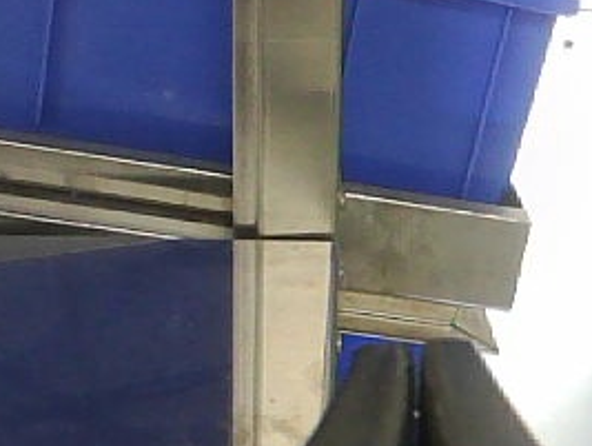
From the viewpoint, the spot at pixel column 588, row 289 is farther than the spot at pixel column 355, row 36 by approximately 1.955 meters.
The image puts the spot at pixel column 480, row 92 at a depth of 0.750 meters.
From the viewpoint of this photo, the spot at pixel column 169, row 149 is 0.764 meters away.
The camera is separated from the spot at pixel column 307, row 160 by 0.665 meters.
